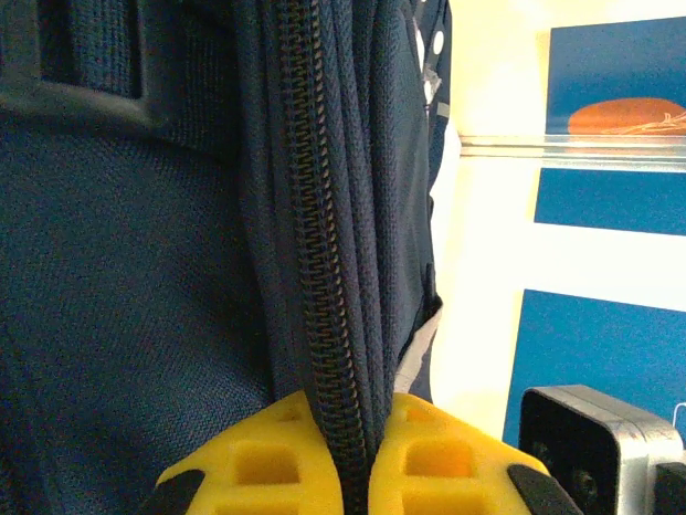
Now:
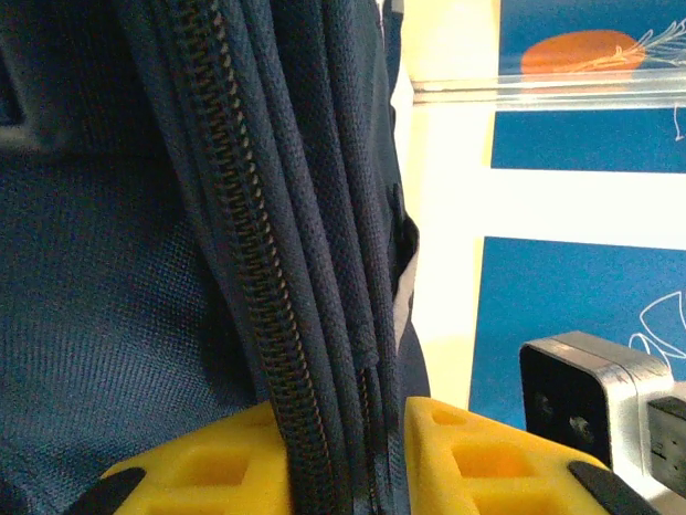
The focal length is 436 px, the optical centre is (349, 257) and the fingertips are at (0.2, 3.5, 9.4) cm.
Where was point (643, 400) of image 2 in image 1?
[653, 462]
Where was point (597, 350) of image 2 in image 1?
[607, 406]
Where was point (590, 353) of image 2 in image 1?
[601, 407]
